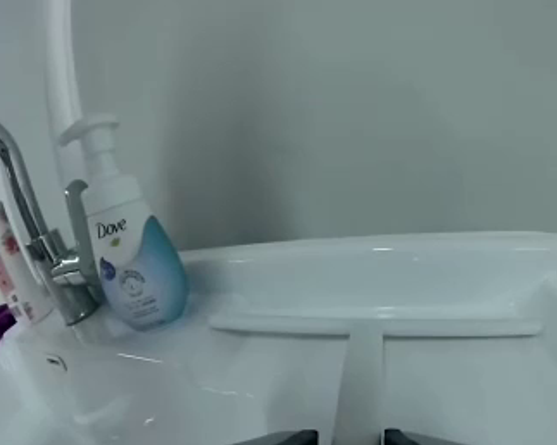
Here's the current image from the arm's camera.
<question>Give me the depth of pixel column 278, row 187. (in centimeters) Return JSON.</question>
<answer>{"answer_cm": 38.8}</answer>
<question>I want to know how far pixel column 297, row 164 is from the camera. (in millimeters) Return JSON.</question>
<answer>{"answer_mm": 367}</answer>
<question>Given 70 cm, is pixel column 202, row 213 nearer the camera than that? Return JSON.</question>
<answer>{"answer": true}</answer>
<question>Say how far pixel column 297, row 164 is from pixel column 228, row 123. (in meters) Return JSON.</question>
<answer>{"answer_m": 0.117}</answer>
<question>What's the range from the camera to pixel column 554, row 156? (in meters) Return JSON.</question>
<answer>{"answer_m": 0.222}</answer>
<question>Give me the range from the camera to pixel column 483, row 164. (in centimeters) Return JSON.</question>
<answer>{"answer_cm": 26.7}</answer>
